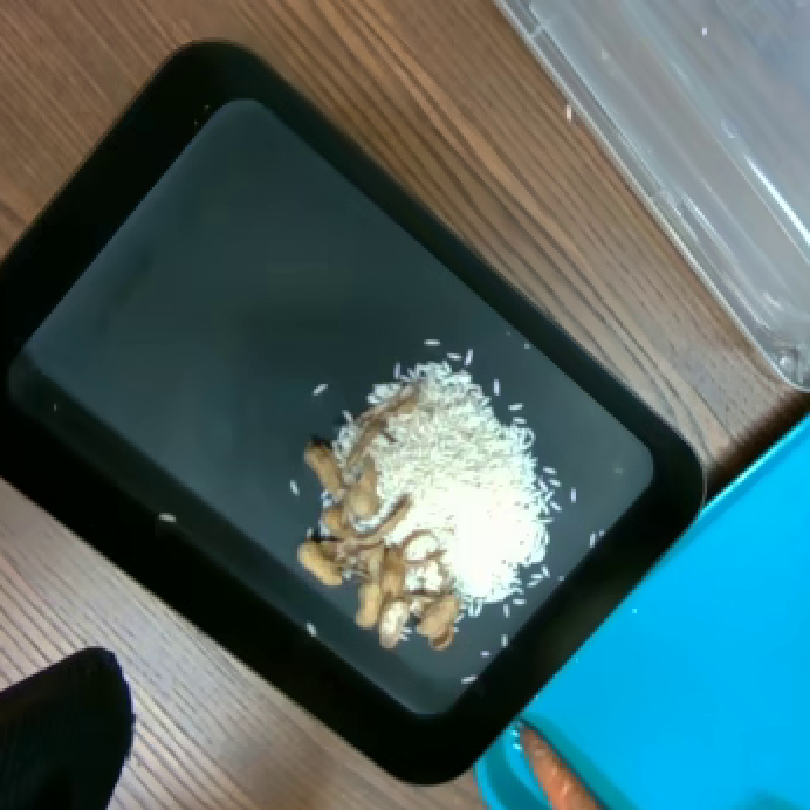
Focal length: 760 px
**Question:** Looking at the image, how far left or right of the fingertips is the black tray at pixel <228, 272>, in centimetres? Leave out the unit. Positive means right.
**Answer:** -11.4

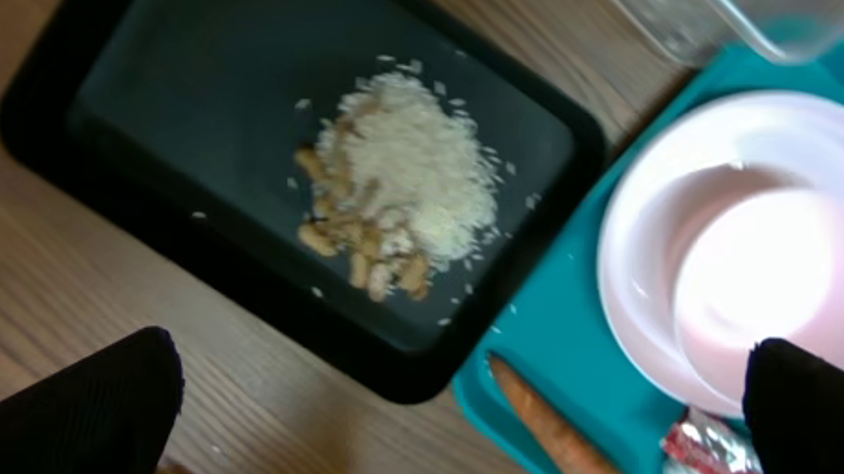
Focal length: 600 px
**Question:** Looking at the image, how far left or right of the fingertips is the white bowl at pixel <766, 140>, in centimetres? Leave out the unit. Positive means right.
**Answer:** +16.9

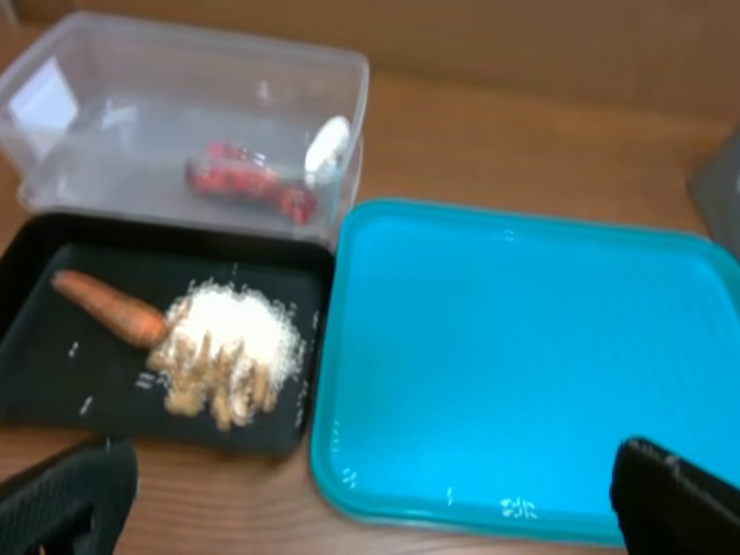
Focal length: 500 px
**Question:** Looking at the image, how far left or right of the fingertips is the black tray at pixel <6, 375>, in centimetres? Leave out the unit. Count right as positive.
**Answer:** -28.2

